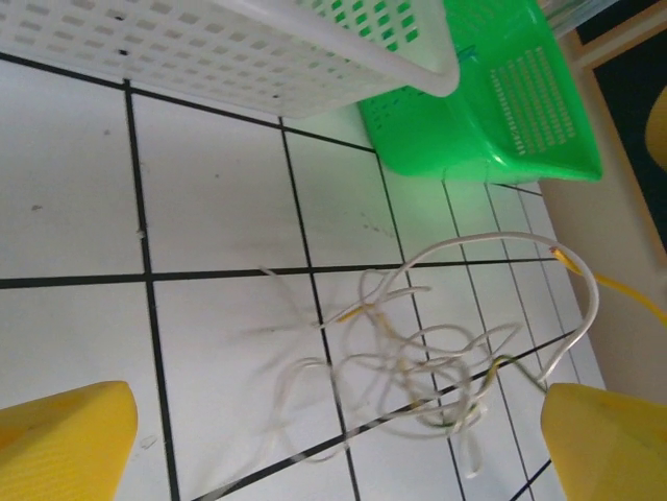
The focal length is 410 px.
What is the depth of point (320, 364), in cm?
24.1
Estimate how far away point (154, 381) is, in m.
0.178
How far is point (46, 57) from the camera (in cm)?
18.1
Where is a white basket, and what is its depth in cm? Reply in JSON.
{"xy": [290, 57], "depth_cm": 18.6}
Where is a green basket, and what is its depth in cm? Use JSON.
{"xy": [513, 124], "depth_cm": 55.9}
